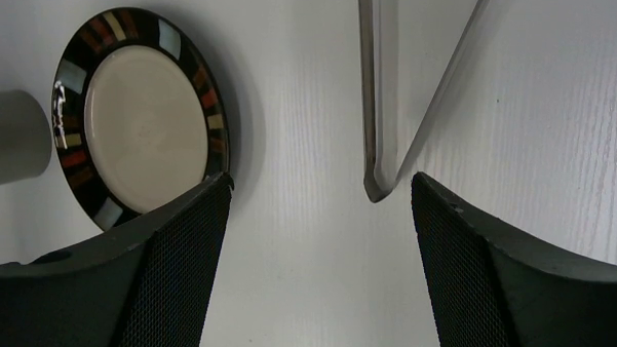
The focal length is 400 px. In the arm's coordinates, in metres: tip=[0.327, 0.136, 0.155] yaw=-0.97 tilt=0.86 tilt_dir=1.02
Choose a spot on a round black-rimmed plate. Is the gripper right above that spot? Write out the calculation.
Round black-rimmed plate: at (140, 127)
Spot straight below the gripper: (409, 133)
Offset right in the picture ≈ -0.252 m
Offset up in the picture ≈ -0.010 m
Picture right, in the arm's axes = (cos(yaw), sin(yaw)) = (cos(-0.97), sin(-0.97)) = (0.565, -0.825)
Picture up, in the arm's axes = (-sin(yaw), cos(yaw)) = (0.825, 0.565)
Move = offset right × picture right + offset up × picture up = -0.252 × (0.565, -0.825) + (-0.010) × (0.825, 0.565) = (-0.151, 0.202) m
Target = tip + move = (0.327, 0.136) + (-0.151, 0.202) = (0.176, 0.338) m
Distance to move = √((-0.151)² + 0.202²) = 0.252 m
Lined up (within 0.02 m)? 0.252 ≥ 0.02, so no
